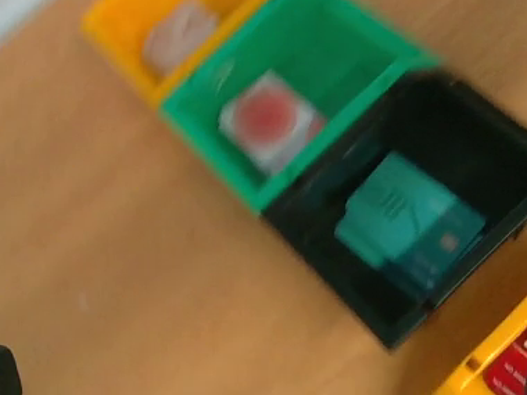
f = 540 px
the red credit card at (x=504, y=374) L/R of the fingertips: right
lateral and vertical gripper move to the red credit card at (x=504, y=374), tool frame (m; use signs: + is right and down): [0.15, 0.19]
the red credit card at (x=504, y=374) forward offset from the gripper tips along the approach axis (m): 0.19
